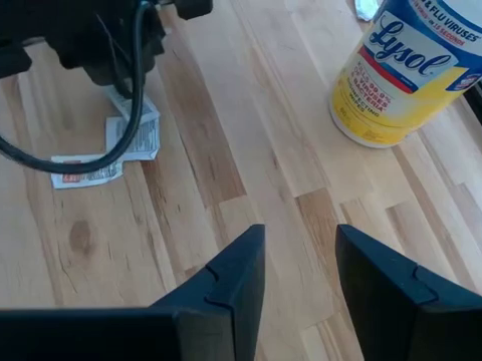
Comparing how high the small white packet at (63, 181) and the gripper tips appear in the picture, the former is higher.
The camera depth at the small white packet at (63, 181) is 29.4 cm.
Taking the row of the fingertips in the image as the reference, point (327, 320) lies below it.
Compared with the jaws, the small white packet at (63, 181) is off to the left.
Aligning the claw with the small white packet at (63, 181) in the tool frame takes 20.3 cm to the left and 4.8 cm down.
